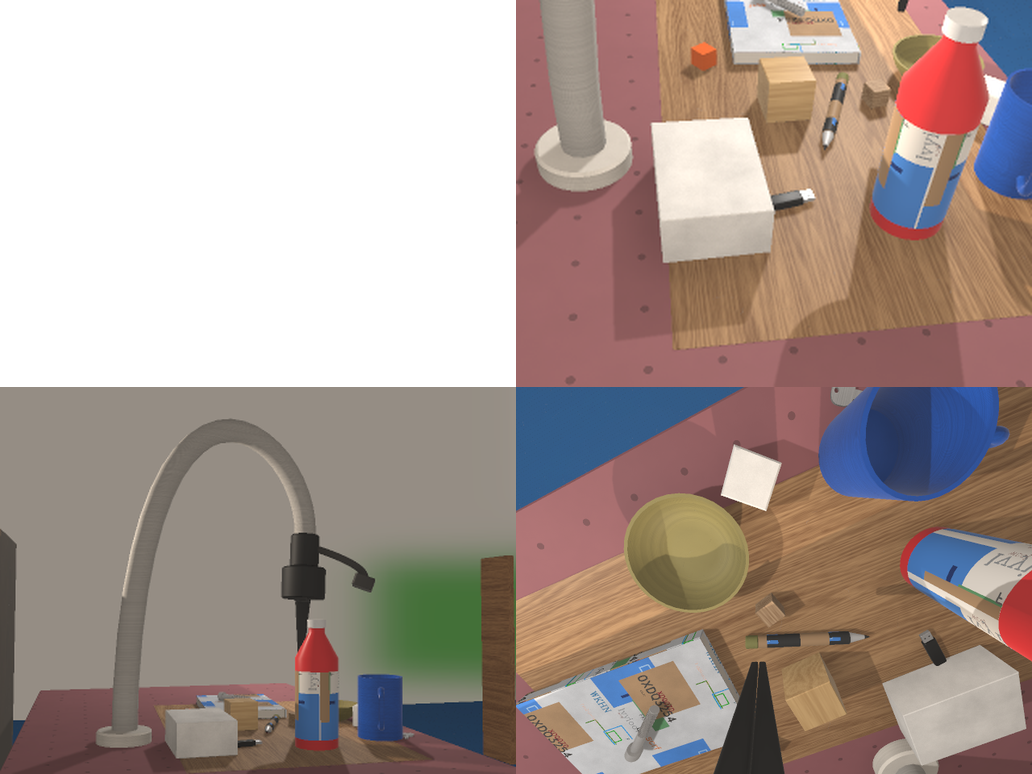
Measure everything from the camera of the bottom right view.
Input: Distance of the mug seen at (909, 441) from the lens? Report lengths in inches.
Output: 8.3 inches
Input: For this image, determine the depth of the bottle seen at (975, 580). Report lengths in inches.
Output: 7.0 inches
Input: the depth at the bolt seen at (644, 730)? Report lengths in inches.
Output: 11.5 inches
